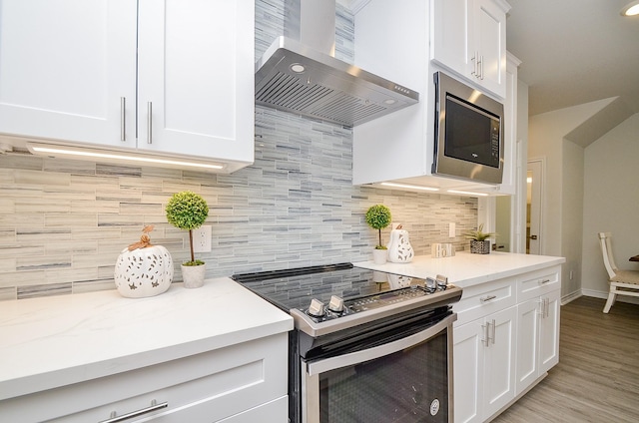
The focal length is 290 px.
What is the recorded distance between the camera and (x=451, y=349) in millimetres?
1282

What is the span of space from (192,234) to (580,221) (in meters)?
5.74

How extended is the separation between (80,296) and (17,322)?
0.25 meters

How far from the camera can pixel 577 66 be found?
2918mm

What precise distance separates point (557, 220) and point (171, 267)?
16.2 feet

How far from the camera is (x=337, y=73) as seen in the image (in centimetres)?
116

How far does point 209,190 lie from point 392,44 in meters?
1.24

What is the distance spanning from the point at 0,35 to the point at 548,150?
17.7 ft

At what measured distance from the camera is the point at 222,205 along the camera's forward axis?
4.48ft

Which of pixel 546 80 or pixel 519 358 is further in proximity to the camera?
pixel 546 80

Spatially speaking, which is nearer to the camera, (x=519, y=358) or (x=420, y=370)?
(x=420, y=370)

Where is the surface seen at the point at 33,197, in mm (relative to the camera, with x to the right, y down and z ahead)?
(-1001, -51, 1015)

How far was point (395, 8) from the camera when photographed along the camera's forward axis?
5.09 ft

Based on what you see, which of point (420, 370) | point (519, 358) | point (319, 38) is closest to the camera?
point (420, 370)

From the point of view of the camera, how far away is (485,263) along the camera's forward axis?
1872 millimetres

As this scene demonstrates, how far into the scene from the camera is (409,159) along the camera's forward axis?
150cm

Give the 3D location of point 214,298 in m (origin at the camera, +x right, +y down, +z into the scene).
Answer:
(-0.38, 0.31, 1.03)

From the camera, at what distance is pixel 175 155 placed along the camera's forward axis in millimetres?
989

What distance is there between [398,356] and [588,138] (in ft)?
17.2

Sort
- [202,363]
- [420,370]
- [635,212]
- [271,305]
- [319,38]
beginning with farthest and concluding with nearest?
1. [635,212]
2. [319,38]
3. [420,370]
4. [271,305]
5. [202,363]

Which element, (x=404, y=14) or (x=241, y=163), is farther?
(x=404, y=14)

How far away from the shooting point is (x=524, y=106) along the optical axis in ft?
10.7

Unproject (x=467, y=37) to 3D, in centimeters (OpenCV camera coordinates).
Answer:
(83, -98, 163)
